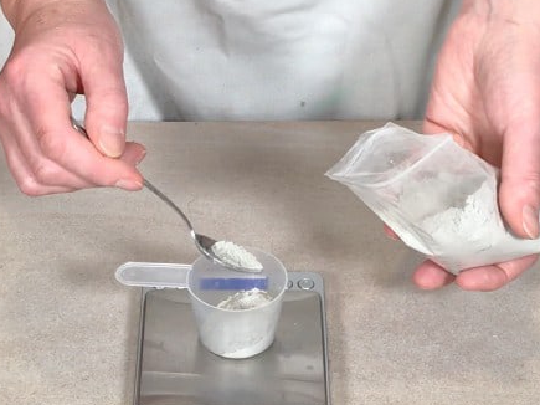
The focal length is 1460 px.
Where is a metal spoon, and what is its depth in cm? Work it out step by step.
Location: (196, 237)
Edges: (70, 118), (256, 272)
Apparent size = √((256 − 70)² + (272 − 118)²) = 241 px
Actual size ≈ 14.8 cm
Depth = focal length × actual size ÷ apparent size = 1460 × 14.8 ÷ 241 = 89.7 cm
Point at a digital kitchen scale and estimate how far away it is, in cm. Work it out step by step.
Location: (231, 382)
Edges: (137, 372), (325, 364)
Apparent size = √((325 − 137)² + (372 − 364)²) = 188 px
Actual size ≈ 10.7 cm
Depth = focal length × actual size ÷ apparent size = 1460 × 10.7 ÷ 188 = 83.1 cm
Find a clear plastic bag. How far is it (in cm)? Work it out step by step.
Location: (436, 198)
Edges: (351, 148), (535, 252)
Apparent size = √((535 − 351)² + (252 − 148)²) = 211 px
Actual size ≈ 11.9 cm
Depth = focal length × actual size ÷ apparent size = 1460 × 11.9 ÷ 211 = 82.3 cm
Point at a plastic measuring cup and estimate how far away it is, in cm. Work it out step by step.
Location: (217, 291)
Edges: (122, 265), (278, 319)
Apparent size = √((278 − 122)² + (319 − 265)²) = 165 px
Actual size ≈ 9.6 cm
Depth = focal length × actual size ÷ apparent size = 1460 × 9.6 ÷ 165 = 84.9 cm
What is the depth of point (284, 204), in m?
0.99
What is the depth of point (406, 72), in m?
1.10
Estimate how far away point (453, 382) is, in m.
0.84
